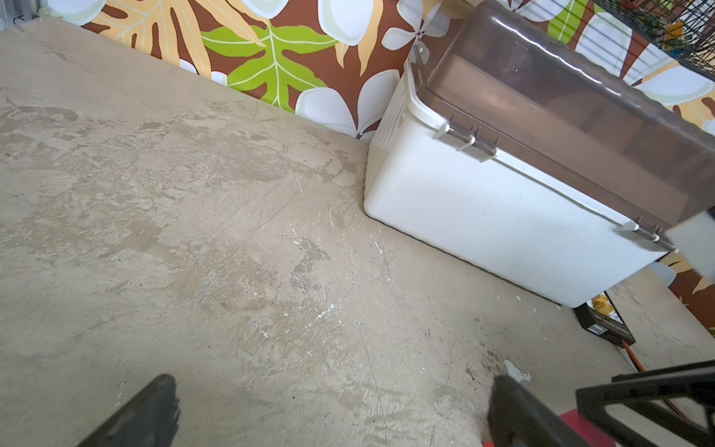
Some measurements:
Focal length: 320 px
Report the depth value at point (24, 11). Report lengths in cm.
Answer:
35.8 centimeters
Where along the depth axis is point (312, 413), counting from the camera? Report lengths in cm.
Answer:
20.9 centimeters
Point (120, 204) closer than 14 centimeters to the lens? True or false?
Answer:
false
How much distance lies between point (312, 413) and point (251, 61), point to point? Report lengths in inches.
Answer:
17.2 inches
